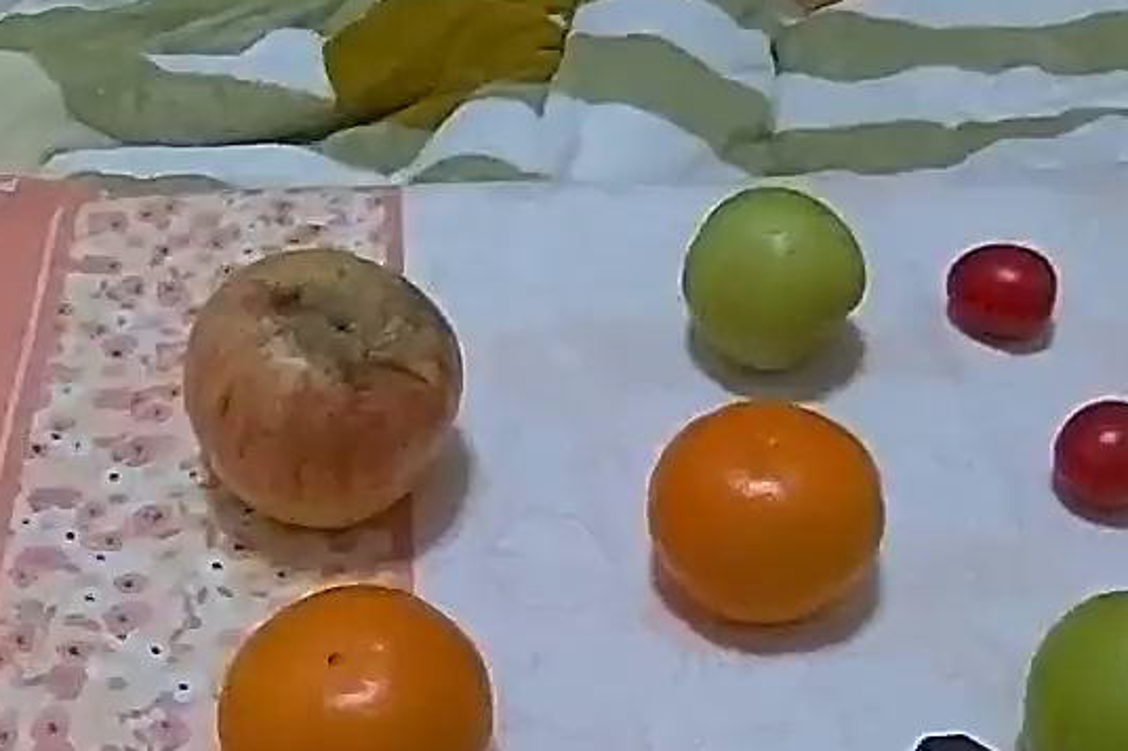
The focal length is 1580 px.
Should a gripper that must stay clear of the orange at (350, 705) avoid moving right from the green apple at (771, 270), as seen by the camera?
no

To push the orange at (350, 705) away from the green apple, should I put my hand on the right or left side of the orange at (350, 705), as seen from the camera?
right

